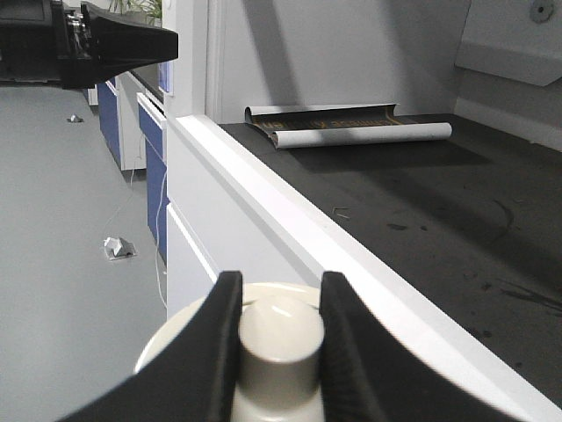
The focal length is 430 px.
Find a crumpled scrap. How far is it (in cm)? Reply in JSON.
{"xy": [116, 248], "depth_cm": 191.5}
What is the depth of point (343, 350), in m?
0.087
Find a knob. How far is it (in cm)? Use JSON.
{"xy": [281, 347], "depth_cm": 10.2}
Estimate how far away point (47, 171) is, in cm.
259.0
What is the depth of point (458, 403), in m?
0.062
